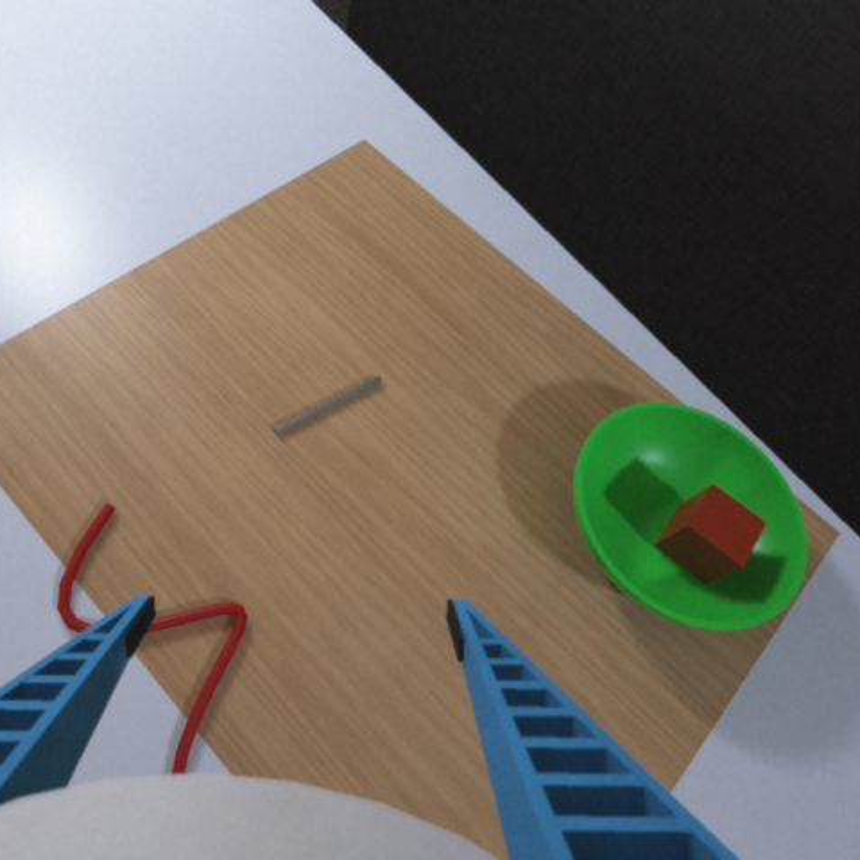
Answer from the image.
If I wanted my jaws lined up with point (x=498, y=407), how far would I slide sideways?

88 mm right

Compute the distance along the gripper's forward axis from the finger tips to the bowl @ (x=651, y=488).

about 195 mm

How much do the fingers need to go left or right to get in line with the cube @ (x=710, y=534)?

169 mm right

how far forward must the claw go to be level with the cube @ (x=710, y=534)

about 150 mm

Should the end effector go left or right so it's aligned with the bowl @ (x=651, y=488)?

right

